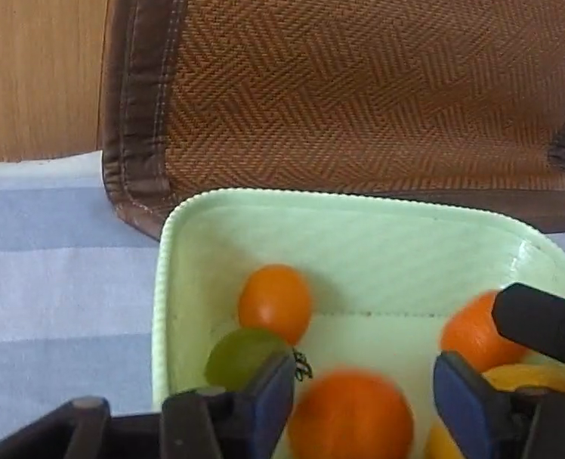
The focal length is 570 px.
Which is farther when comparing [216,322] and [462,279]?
[462,279]

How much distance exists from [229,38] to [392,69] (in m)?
0.10

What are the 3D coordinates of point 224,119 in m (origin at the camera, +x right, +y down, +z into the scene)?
(-0.034, -0.062, 0.316)

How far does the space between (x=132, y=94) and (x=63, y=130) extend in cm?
4.8

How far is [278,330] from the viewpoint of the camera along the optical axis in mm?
203

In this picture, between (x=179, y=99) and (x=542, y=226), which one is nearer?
(x=179, y=99)

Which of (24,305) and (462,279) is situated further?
(462,279)

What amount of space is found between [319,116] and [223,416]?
255mm

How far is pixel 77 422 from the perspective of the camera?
8.9 cm

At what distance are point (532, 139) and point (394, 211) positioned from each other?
25.0cm

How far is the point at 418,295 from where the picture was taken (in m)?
0.25

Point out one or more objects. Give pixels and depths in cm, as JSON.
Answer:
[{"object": "green tray", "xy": [177, 259], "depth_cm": 18.9}]

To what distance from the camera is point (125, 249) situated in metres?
0.27

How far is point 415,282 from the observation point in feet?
0.80

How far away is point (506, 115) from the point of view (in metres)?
0.39

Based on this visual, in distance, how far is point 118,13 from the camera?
10.26 inches

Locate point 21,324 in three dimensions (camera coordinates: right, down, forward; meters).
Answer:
(-0.108, 0.038, 0.213)

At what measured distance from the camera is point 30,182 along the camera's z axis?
0.30 m
